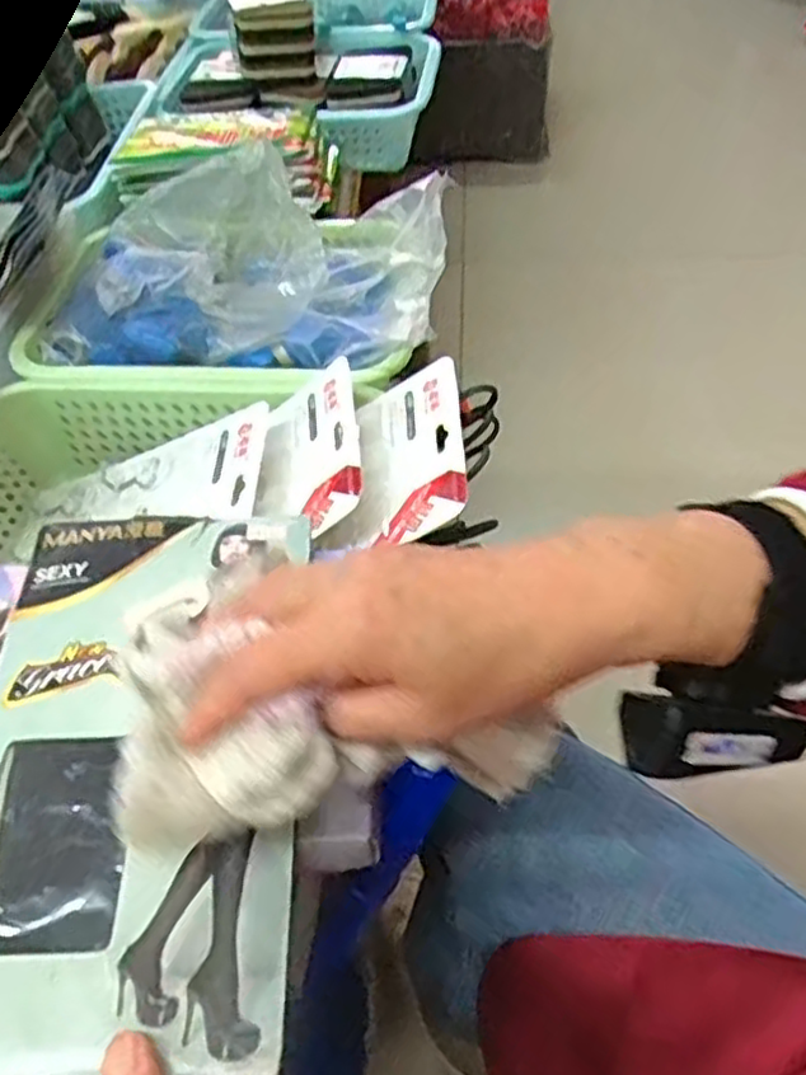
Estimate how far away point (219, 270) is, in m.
0.63
